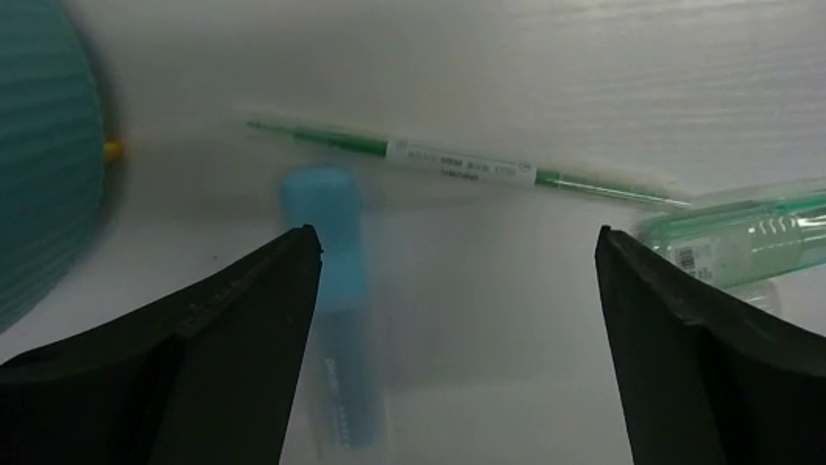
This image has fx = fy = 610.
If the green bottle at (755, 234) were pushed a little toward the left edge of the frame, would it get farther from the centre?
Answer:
no
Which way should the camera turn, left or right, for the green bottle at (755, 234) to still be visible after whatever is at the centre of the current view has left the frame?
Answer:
right
